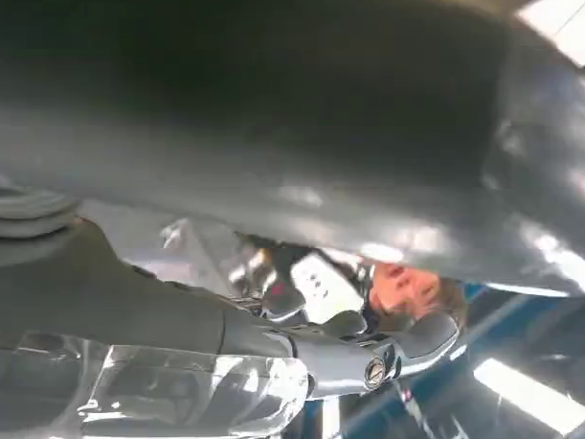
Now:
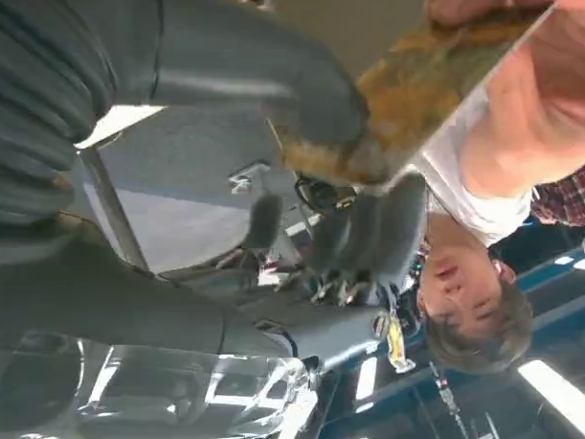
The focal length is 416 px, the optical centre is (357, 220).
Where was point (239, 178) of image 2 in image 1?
[171, 229]
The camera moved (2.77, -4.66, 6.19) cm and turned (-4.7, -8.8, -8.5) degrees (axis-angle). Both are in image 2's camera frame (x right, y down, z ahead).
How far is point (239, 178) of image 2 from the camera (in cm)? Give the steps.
Match in image 1: (171, 229)
Lens distortion: small
Corrected for the turn = (171, 229) rotated by (4.7, 8.8, 8.5) degrees = (246, 174)
Parallax in x = 246 − 239 = 7 px, too small to triangulate
Depth ≈ 366.3 cm
